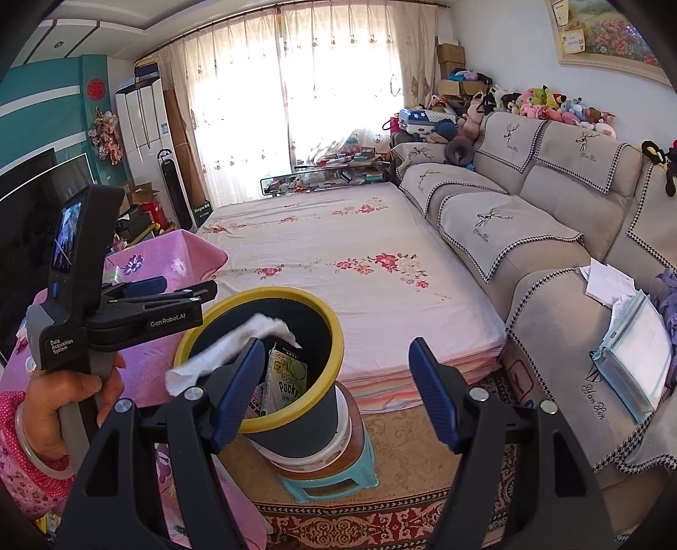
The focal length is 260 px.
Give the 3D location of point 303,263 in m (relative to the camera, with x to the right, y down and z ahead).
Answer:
(-0.166, -0.069, 1.354)

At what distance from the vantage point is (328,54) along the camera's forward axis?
6.283 feet

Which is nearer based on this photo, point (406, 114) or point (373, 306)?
point (373, 306)

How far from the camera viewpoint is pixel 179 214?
2193 millimetres

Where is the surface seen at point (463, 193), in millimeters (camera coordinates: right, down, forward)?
(690, -448, 1231)

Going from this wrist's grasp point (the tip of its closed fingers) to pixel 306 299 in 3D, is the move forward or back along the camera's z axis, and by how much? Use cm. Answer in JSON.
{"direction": "forward", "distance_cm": 24.5}

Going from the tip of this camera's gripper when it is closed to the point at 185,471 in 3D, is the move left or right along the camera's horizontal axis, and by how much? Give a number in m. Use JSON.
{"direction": "left", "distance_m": 0.037}

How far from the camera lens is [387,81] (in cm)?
211.1

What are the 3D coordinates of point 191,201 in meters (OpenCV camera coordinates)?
(-1.545, -0.803, 2.395)

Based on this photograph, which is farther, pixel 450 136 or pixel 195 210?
pixel 195 210

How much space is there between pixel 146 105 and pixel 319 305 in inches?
110.04

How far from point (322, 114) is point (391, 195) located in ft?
4.007

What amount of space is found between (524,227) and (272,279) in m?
1.182

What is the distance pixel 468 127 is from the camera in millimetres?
1724

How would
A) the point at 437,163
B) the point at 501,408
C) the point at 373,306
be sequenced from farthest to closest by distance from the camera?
the point at 437,163 → the point at 373,306 → the point at 501,408

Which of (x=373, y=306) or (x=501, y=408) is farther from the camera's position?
(x=373, y=306)

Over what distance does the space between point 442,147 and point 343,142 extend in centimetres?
113.6

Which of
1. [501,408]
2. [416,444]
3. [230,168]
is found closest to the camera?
[501,408]

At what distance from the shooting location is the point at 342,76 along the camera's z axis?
6.818 ft

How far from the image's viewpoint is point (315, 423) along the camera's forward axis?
35.1cm

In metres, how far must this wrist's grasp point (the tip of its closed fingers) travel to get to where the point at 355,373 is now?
0.711

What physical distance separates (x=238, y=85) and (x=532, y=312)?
3.008m

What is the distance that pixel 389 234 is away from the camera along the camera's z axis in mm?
1519

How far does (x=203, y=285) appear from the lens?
0.695ft

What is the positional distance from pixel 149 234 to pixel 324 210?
155.4cm

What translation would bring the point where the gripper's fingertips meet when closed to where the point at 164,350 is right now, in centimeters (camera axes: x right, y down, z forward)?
(-22.8, 6.1, 15.1)

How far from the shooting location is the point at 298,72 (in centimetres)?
202.8
